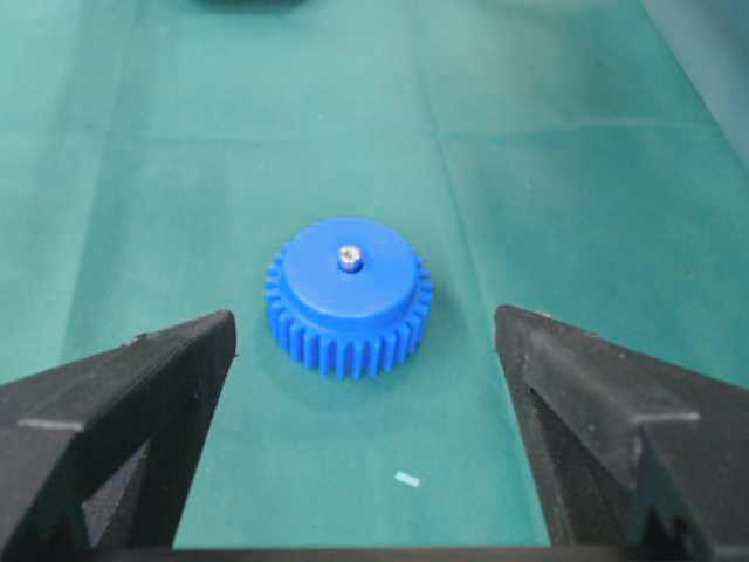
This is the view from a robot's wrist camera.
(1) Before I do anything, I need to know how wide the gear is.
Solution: Approx. 0.090 metres.
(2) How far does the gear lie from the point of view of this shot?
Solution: Approx. 0.396 metres.
